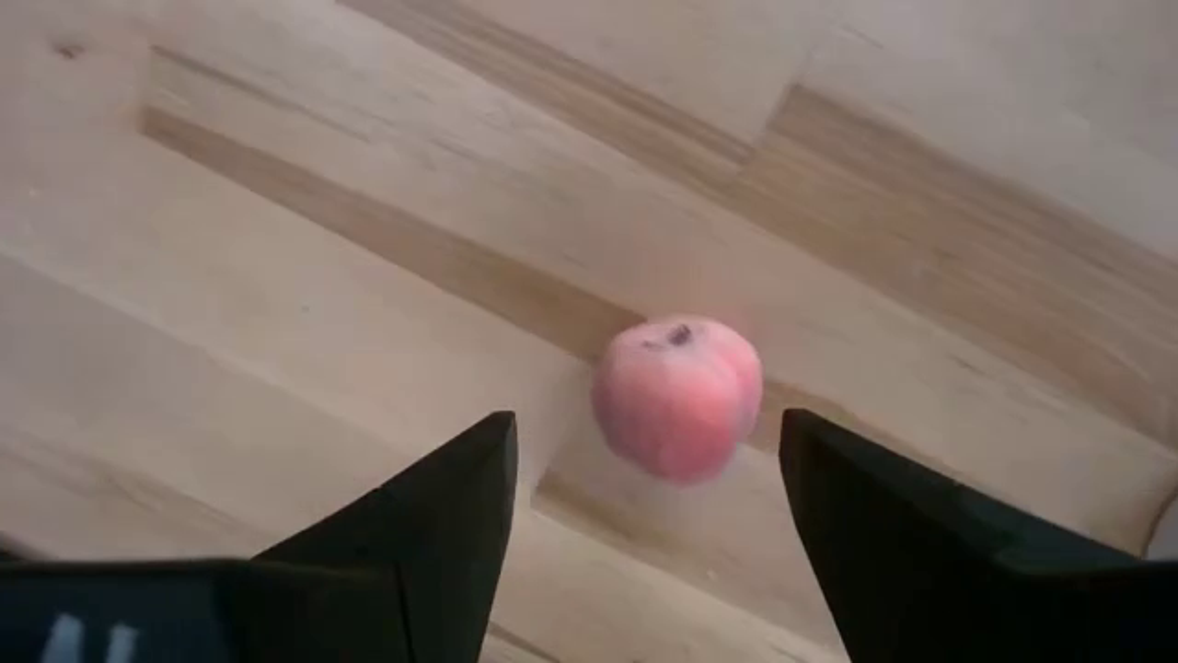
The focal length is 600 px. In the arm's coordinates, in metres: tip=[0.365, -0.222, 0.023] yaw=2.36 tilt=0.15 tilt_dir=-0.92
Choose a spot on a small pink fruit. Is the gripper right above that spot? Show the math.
Small pink fruit: at (676, 385)
Going straight down, the gripper lands at: (658, 431)
Gap right in the image ≈ 0.003 m
Gap up in the image ≈ 0.008 m
Image right, in the arm's axes = (cos(yaw), sin(yaw)) = (cos(2.36), sin(2.36)) = (-0.710, 0.704)
Image up, in the arm's axes = (-sin(yaw), cos(yaw)) = (-0.704, -0.710)
Move = gap right * image right + gap up * image up = 0.003 * (-0.710, 0.704) + 0.008 * (-0.704, -0.710) = (-0.008, -0.004) m
New position = tip + move = (0.365, -0.222) + (-0.008, -0.004) = (0.357, -0.226) m
Distance to move = sqrt((-0.008)^2 + (-0.004)^2) = 0.009 m
Lined up (within 0.02 m)? 0.009 < 0.02, so yes
